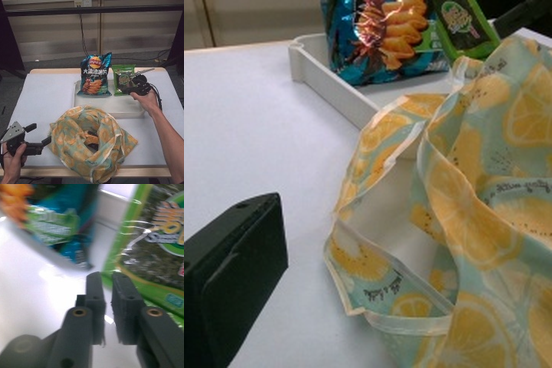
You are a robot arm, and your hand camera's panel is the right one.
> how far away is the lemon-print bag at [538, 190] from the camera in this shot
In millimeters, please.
137 millimetres
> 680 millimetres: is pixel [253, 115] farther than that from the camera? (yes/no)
No
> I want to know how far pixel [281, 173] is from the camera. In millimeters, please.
254 millimetres
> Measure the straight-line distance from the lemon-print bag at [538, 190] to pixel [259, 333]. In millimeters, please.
147 millimetres
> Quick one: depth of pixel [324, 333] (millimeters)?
168 millimetres
